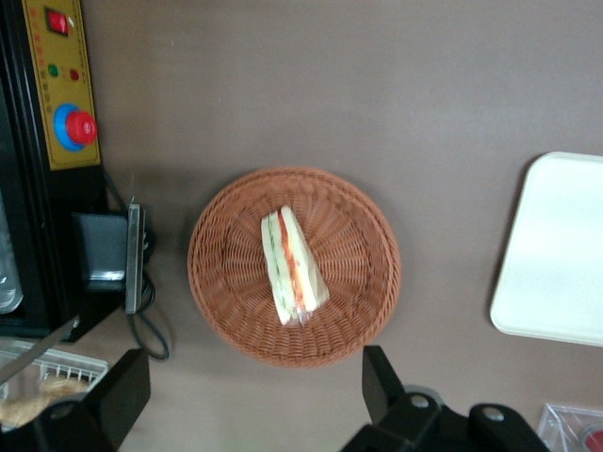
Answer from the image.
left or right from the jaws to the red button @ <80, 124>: left
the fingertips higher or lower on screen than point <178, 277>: lower
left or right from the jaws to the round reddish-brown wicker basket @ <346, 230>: right
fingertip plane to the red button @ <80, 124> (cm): 31.2
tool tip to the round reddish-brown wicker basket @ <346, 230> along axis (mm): 356
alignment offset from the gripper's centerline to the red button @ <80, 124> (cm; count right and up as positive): (-26.2, 13.4)
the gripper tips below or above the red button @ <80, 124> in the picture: below
